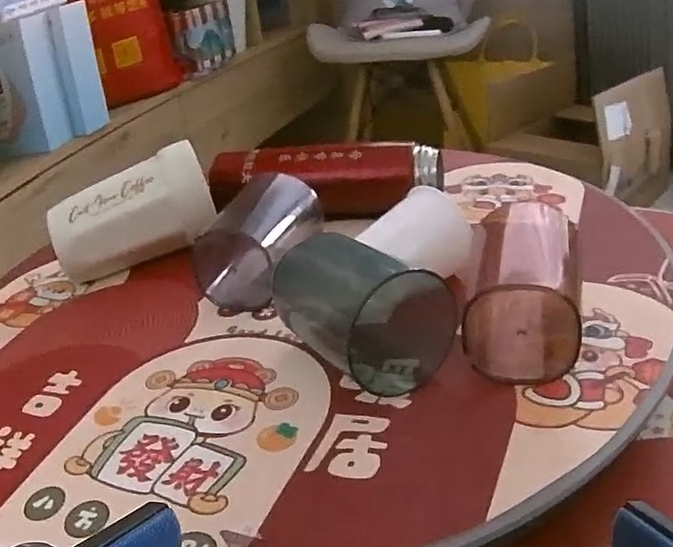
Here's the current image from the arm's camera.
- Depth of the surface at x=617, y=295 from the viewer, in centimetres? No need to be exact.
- Looks like 40 cm.
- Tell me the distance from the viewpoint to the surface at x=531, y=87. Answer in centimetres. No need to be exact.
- Its depth is about 154 cm.
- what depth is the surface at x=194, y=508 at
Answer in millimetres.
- Looks like 287 mm.
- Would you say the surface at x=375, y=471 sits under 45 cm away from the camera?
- yes
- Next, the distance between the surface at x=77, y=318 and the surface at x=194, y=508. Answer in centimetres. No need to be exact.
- Around 24 cm, point to point.
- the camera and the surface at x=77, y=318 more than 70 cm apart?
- no
